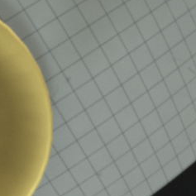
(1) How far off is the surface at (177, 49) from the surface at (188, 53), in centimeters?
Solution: My estimate is 1.0 centimeters.
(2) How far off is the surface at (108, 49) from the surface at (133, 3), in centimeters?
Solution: My estimate is 3.5 centimeters.
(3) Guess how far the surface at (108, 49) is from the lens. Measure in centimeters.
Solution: 20.5 centimeters.
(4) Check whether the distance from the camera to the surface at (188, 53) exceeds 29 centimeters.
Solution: No.
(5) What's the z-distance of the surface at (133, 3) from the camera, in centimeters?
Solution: Approximately 20.6 centimeters.
